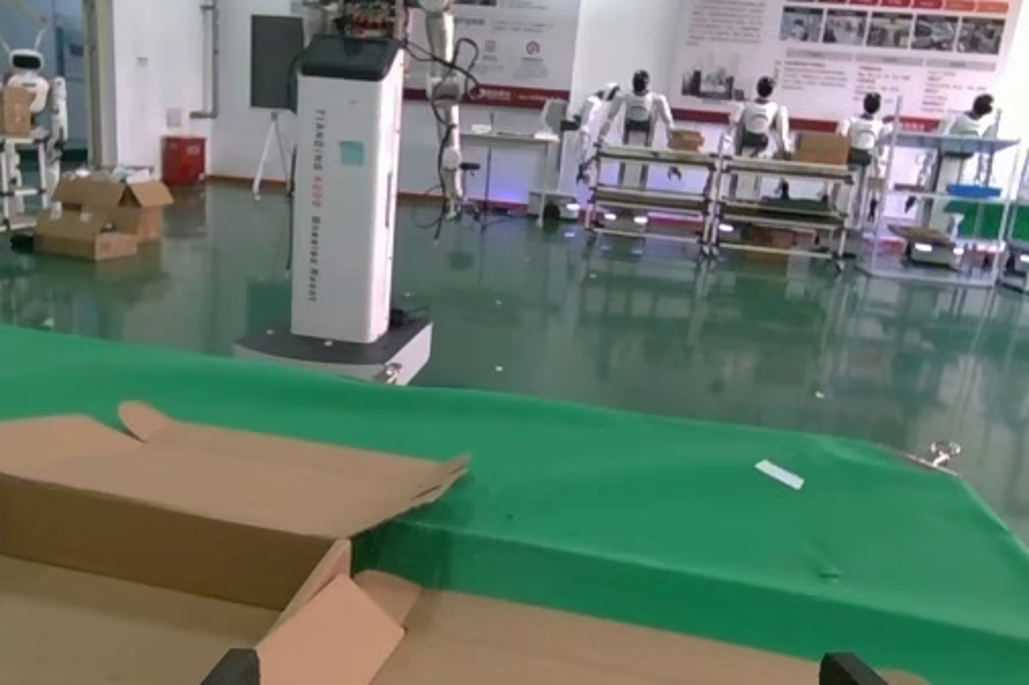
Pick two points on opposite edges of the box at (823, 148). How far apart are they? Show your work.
Real size ≈ 34.7 cm
Edge pixels: (798, 146), (849, 150)
Size in pixels = √((849 − 798)² + (150 − 146)²) = 51 px
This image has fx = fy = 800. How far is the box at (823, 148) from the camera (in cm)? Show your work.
Depth = focal length × real size / size in pixels = 800 × 34.7 / 51 = 544.3 cm
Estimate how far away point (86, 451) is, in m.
0.59
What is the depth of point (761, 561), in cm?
53.3
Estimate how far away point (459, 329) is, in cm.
382.4
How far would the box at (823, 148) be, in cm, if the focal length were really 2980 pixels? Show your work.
Depth = focal length × real size / size in pixels = 2980 × 34.7 / 51 = 2027.6 cm
